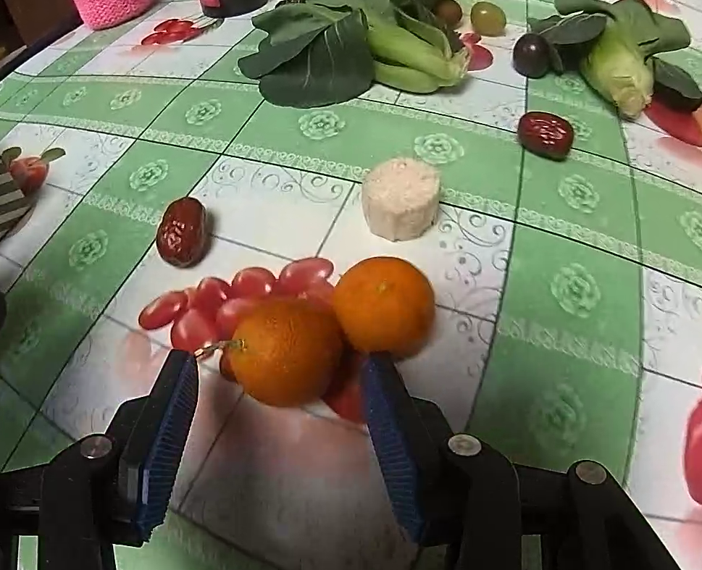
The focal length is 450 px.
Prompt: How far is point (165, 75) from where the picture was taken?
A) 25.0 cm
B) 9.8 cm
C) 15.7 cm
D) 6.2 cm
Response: A) 25.0 cm

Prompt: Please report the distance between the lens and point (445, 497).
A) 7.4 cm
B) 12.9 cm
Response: A) 7.4 cm

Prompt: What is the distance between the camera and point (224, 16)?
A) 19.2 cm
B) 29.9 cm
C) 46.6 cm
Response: B) 29.9 cm

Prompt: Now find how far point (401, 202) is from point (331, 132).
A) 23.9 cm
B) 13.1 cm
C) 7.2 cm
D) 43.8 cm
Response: C) 7.2 cm

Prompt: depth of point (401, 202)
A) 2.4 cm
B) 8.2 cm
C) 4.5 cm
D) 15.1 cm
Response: D) 15.1 cm

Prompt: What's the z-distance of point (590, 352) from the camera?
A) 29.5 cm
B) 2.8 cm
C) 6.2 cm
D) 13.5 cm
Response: D) 13.5 cm

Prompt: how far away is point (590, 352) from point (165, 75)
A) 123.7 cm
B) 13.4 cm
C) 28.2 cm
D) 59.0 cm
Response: C) 28.2 cm

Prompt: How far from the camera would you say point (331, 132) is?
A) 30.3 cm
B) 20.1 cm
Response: B) 20.1 cm

